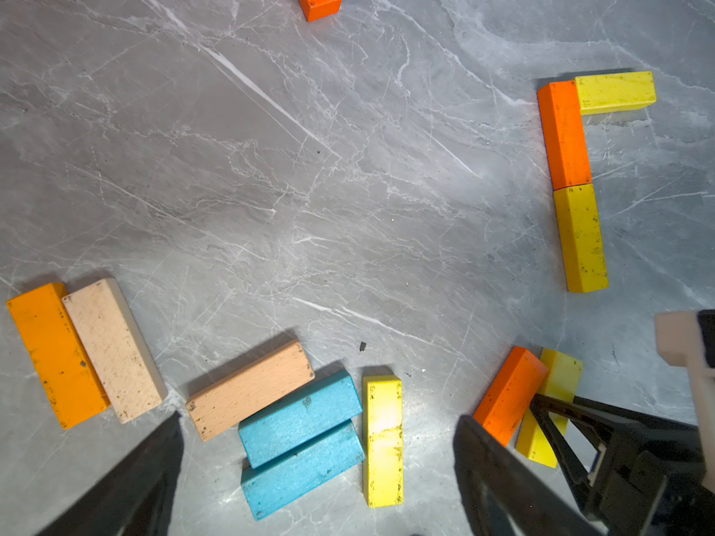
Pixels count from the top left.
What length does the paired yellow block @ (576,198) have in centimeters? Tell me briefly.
At its longest, the paired yellow block @ (576,198) measures roughly 9 cm.

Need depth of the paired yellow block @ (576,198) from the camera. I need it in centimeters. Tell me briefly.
The paired yellow block @ (576,198) has a depth from the camera of 27 cm.

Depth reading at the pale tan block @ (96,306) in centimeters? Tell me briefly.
Measured from the camera, the pale tan block @ (96,306) is 20 cm away.

